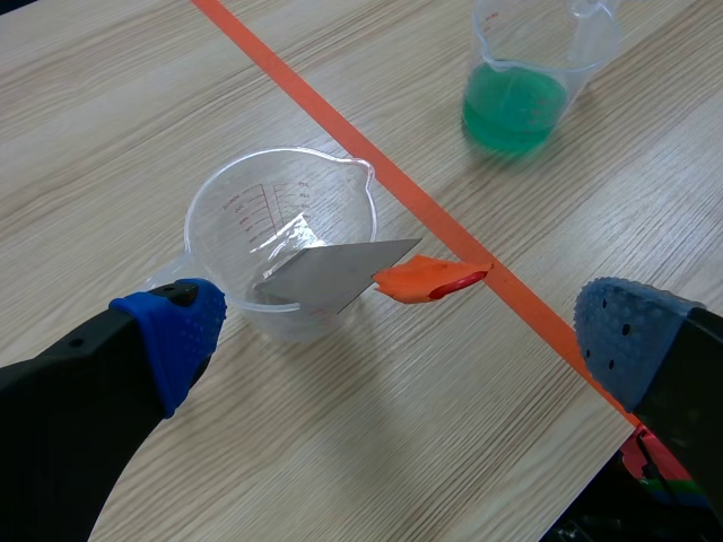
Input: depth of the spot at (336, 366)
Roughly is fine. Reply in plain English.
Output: The camera is 27 cm from the spot at (336, 366).
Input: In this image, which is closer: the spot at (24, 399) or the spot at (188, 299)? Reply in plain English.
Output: The spot at (24, 399) is closest.
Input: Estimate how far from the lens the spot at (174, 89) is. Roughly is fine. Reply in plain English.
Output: It's about 37 cm away.
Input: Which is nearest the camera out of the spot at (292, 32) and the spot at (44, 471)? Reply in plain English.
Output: Looks like the spot at (44, 471).
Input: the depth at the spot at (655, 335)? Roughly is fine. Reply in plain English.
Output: The spot at (655, 335) sits about 8 cm away.
